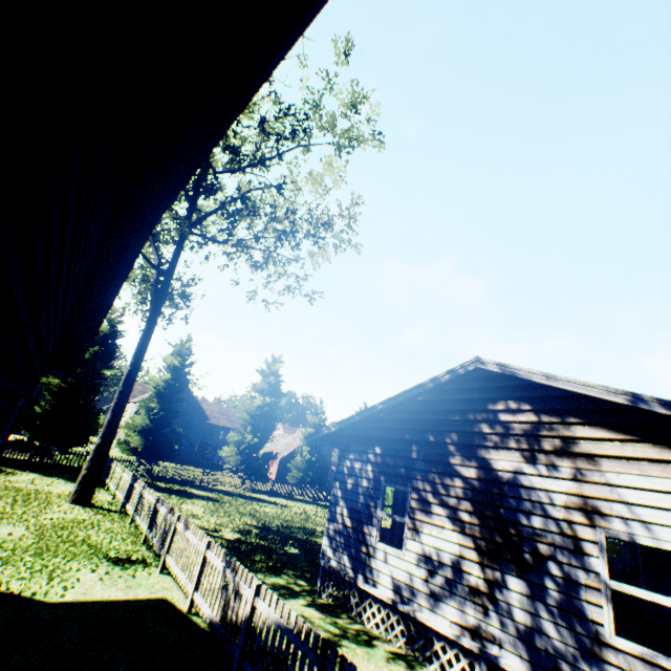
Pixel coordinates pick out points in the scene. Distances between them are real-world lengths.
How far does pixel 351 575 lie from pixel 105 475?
18.4 metres

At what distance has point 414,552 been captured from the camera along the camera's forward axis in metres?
8.07

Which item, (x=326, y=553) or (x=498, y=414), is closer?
(x=498, y=414)

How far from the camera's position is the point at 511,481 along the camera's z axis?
7.08m

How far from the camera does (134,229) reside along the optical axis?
5695mm

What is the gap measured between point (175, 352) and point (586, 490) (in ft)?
107

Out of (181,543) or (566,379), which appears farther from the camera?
(181,543)

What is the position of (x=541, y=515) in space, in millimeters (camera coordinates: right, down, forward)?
(3970, 3465, 6465)

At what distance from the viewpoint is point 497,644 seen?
20.4 feet

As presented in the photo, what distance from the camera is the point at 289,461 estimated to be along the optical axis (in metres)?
53.1

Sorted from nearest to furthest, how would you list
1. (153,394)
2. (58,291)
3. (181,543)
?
(58,291) → (181,543) → (153,394)

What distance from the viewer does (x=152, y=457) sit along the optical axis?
27.2 m

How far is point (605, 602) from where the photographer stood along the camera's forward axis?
5.39 m

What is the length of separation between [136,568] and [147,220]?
9102 mm

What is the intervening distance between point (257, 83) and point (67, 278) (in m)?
3.76

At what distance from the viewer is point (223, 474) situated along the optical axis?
97.2 ft

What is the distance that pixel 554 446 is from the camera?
6738 millimetres

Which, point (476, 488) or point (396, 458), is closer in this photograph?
point (476, 488)

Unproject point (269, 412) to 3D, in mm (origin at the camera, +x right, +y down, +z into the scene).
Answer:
(-6750, 7939, 34562)

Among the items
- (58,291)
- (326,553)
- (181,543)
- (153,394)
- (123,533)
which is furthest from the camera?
(153,394)

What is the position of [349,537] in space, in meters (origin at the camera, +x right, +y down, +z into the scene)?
(0.41, 5.82, 9.67)

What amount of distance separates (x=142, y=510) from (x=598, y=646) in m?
13.5

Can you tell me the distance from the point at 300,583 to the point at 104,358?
23.8 metres
